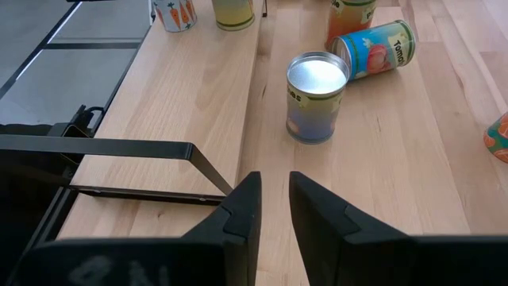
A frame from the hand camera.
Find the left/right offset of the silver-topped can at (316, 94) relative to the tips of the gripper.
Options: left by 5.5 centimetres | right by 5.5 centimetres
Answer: right by 5.5 centimetres
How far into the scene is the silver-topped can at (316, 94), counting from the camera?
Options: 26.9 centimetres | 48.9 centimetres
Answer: 26.9 centimetres
